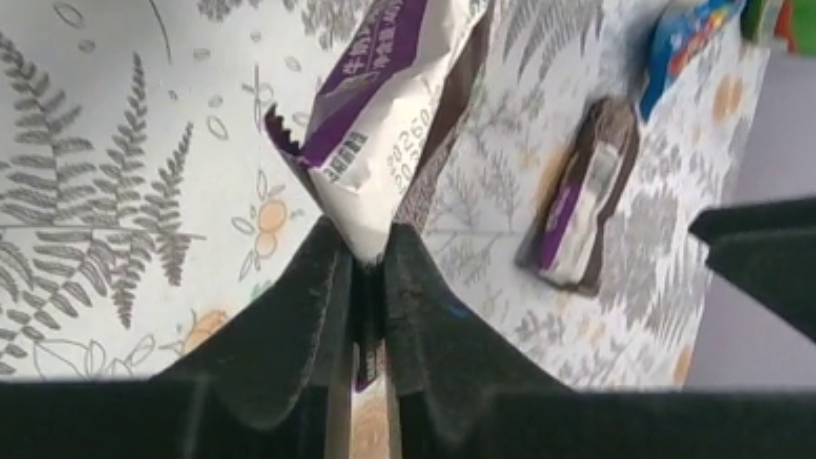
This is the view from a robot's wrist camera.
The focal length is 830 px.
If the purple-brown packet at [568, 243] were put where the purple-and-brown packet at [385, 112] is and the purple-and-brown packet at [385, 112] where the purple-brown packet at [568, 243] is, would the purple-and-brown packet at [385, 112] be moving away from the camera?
yes
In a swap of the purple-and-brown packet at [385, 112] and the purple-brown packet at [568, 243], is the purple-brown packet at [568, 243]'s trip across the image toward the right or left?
left
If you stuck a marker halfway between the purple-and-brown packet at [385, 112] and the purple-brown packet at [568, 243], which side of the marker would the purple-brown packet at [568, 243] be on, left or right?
right
